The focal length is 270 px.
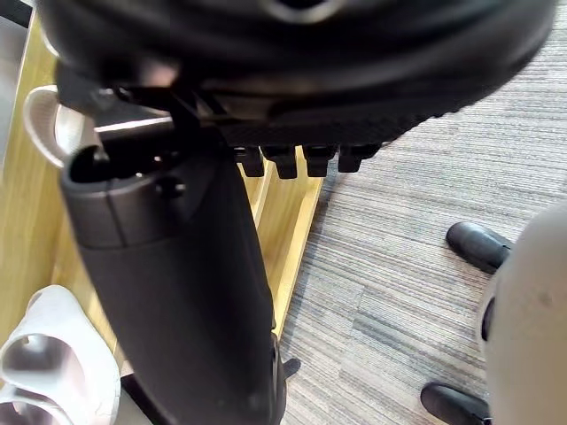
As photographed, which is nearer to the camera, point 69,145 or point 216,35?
point 216,35

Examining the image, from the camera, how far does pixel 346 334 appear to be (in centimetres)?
60.2

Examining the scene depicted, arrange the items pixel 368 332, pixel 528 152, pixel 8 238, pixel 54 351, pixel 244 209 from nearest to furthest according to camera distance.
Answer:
pixel 244 209
pixel 54 351
pixel 8 238
pixel 528 152
pixel 368 332

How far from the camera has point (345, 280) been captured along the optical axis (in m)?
0.616

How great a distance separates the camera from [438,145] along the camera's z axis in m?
0.540

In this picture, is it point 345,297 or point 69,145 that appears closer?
point 69,145

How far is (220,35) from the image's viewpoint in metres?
0.040

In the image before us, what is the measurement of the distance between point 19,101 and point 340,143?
44.0cm

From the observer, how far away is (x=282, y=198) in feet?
1.772

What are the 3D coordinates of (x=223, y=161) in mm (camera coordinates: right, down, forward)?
(-14, -12, 57)

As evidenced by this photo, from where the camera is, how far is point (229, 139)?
0.062 metres

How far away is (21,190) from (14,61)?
168 mm

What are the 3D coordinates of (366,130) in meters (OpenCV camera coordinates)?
(0.018, -0.020, 0.062)

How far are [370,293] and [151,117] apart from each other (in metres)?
0.601

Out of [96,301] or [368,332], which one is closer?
[96,301]

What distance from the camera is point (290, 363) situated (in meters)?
0.640

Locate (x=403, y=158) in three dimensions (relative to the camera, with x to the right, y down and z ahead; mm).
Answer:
(246, -128, 575)

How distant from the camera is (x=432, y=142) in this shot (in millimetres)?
547

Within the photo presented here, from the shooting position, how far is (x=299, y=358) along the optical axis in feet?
2.164

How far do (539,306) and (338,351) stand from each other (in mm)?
518

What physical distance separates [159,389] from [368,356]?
0.614 metres

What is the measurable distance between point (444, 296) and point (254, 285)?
560 millimetres

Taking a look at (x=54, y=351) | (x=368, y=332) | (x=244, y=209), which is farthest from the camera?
(x=368, y=332)
